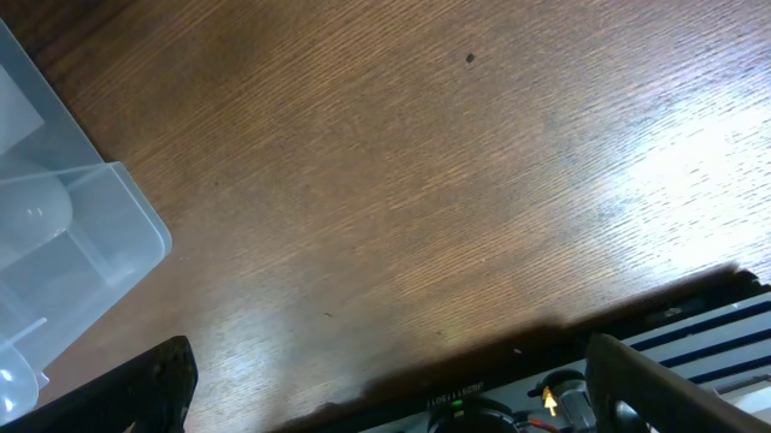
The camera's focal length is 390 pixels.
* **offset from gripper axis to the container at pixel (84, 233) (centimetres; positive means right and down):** [-22.4, 6.2]
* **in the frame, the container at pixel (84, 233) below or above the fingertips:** above
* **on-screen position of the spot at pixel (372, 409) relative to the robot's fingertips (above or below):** below
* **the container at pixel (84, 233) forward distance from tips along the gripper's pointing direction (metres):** 0.185
